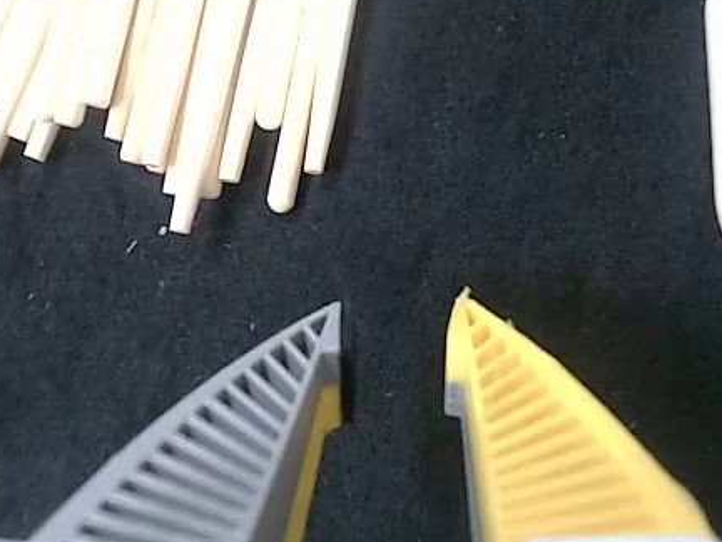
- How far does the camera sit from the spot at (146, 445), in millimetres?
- About 103 mm.
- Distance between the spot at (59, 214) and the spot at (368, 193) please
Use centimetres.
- About 7.1 cm.
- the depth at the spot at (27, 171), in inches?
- About 6.9 in.
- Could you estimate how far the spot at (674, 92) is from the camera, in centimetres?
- About 14.2 cm.
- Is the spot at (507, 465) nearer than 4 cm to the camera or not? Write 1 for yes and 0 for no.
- 0
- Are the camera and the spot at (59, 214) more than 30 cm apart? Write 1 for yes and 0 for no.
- 0
